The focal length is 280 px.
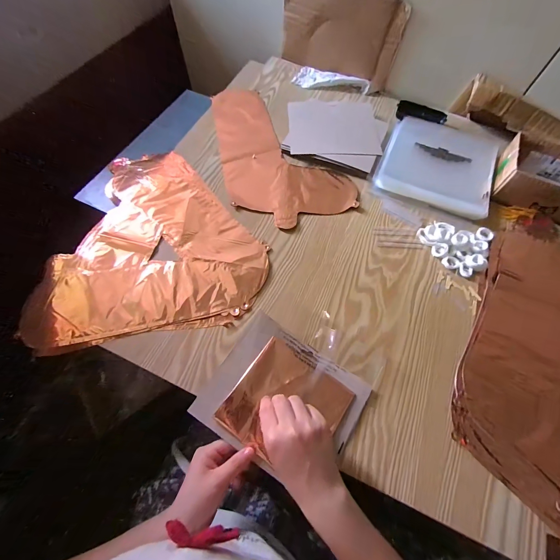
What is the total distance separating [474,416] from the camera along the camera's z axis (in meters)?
0.40

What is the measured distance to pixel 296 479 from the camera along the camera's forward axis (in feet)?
0.95

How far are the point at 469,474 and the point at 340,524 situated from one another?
201mm

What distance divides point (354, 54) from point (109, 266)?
0.76 metres

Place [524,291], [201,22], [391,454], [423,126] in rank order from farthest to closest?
[201,22] > [423,126] > [524,291] > [391,454]

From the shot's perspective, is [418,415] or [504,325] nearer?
[418,415]

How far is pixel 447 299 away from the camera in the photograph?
47.7 cm

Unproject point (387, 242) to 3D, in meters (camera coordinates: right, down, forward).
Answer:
(0.198, -0.069, 0.521)

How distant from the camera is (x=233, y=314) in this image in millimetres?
448

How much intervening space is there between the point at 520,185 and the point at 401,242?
257 millimetres

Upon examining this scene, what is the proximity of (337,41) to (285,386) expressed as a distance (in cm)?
80.9

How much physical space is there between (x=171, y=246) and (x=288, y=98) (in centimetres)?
48.8

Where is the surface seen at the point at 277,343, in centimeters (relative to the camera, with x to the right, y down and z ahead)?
(-0.3, 9.3, 41.2)

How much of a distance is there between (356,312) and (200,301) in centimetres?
25.4

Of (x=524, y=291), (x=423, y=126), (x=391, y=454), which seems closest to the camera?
(x=391, y=454)

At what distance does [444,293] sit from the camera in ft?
1.58

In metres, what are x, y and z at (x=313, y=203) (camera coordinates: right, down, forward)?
(0.066, -0.151, 0.556)

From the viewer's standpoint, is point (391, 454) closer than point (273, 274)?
Yes

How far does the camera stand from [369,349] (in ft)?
1.43

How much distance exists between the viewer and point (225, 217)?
1.749 ft

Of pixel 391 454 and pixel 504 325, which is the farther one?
pixel 504 325

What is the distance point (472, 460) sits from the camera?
0.38 m

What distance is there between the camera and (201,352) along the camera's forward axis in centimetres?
42.3
